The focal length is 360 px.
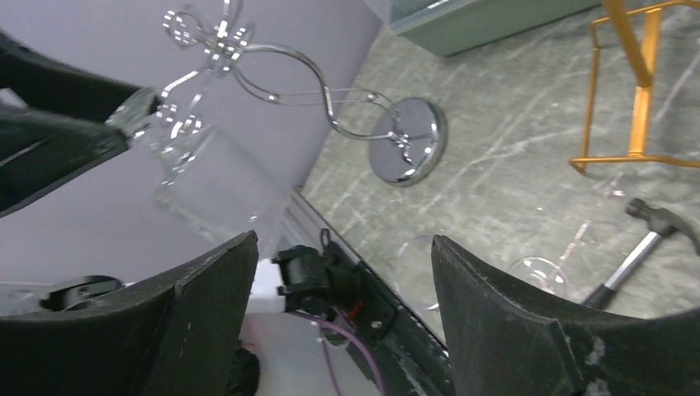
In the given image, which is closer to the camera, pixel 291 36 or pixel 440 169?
pixel 440 169

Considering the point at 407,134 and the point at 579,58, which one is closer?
the point at 579,58

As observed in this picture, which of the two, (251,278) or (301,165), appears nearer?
(251,278)

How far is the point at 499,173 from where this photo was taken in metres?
0.46

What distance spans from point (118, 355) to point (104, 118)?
24.1 cm

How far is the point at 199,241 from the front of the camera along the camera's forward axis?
74.0 centimetres

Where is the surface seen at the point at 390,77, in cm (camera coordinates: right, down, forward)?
(6.1, -21.7, 65.2)

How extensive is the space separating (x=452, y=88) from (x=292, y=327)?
51.8 centimetres

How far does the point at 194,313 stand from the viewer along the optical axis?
0.09 metres

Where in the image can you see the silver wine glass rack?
[272,74]

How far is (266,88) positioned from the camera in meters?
0.67

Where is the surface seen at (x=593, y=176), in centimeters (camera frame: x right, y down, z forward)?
(25.3, -2.2, 37.8)

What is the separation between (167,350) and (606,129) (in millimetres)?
445

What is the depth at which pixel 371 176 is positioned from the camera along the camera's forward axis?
628 millimetres

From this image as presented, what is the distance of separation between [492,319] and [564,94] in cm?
42.7

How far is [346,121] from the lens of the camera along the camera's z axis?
71.8 centimetres

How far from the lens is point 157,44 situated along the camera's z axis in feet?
1.81

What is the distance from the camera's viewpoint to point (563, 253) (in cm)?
38.3
